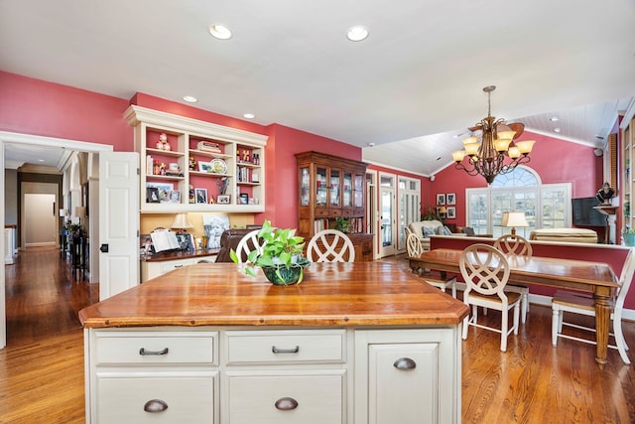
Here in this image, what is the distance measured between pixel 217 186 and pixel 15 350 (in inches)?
104

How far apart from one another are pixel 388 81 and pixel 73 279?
20.6ft

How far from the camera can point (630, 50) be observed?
2457 mm

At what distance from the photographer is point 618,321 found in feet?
8.04

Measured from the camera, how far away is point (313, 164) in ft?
15.0

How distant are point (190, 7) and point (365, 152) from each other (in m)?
5.81

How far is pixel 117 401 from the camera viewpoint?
116 cm

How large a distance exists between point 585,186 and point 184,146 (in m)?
9.47

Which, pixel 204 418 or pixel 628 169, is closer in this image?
pixel 204 418

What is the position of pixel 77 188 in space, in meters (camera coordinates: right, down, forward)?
(-5.51, -0.55, 6.79)

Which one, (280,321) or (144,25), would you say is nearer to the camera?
(280,321)

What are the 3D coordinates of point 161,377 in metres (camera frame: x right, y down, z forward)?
(-0.62, 0.65, 1.16)

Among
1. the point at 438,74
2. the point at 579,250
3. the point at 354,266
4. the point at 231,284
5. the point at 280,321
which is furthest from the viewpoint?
the point at 579,250

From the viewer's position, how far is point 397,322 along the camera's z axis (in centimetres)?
114

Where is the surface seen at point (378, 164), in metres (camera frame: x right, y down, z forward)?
(1.64, -1.28, 7.95)

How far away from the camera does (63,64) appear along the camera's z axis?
2.70 metres

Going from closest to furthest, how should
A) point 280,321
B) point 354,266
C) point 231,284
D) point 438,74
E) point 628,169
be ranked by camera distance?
1. point 280,321
2. point 231,284
3. point 354,266
4. point 438,74
5. point 628,169

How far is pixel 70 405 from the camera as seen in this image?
195 centimetres

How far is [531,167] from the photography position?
27.7ft

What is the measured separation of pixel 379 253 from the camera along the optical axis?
818 centimetres

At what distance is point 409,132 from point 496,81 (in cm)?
196

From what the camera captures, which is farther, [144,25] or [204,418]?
[144,25]

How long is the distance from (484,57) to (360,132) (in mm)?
2548
